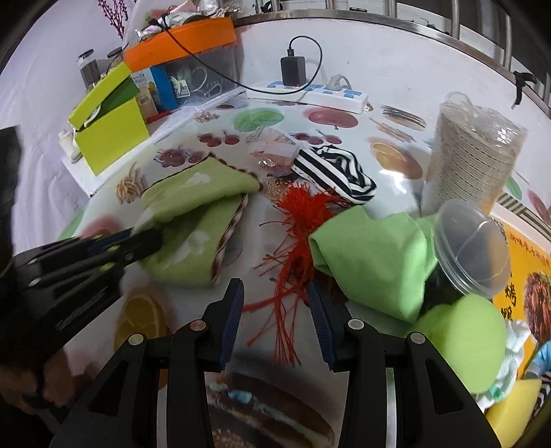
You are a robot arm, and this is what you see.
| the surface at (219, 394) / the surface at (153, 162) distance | 28.2 centimetres |
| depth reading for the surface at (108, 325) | 12.7 centimetres |
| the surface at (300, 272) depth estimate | 14.1 centimetres |
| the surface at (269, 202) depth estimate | 19.2 centimetres |
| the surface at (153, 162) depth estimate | 25.0 centimetres |
